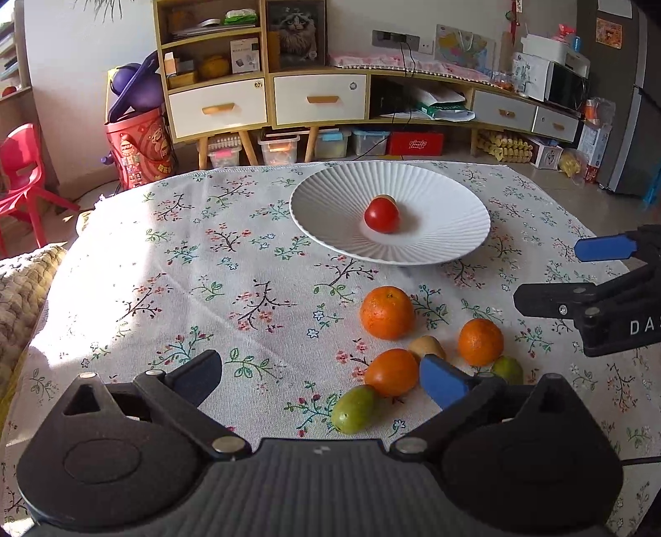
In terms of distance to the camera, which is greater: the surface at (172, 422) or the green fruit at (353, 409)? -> The green fruit at (353, 409).
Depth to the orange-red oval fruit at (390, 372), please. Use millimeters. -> 188 millimeters.
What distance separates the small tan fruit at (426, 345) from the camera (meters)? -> 0.205 meters.
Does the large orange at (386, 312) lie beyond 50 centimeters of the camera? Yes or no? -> No.
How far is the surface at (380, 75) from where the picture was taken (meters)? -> 1.129 meters.
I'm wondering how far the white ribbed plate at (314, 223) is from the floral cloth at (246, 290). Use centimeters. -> 9.1 centimeters.
